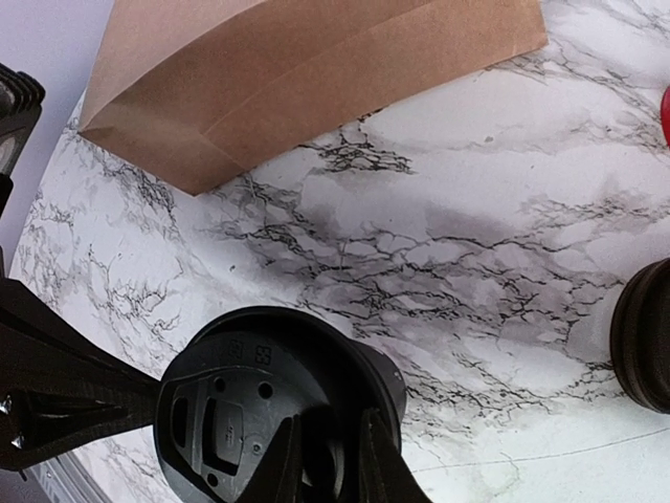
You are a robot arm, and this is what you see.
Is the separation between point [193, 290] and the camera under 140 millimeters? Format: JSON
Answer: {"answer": false}
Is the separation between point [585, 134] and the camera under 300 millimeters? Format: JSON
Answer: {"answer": true}
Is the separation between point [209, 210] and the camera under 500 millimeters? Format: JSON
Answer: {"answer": true}
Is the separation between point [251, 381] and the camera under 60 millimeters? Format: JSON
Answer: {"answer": false}
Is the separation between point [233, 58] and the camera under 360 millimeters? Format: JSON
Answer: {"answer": true}
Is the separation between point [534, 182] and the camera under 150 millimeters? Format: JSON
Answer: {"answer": false}
